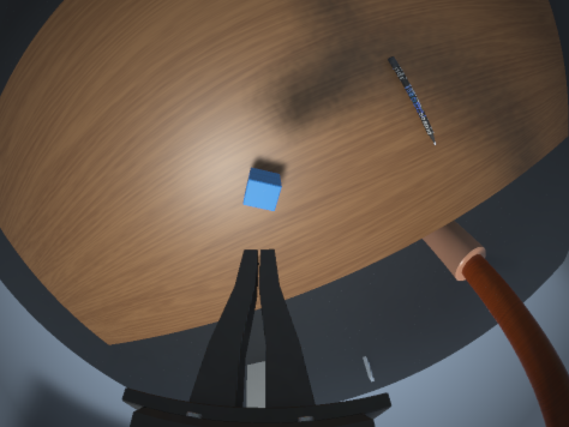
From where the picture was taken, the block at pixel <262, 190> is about 24.7 cm away.
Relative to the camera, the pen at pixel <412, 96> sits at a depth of 23.7 cm.
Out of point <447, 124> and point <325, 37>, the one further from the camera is point <447, 124>.
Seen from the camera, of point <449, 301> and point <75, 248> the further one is point <449, 301>.
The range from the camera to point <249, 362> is 215.9 cm.
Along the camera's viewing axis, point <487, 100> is 24.4 cm out.
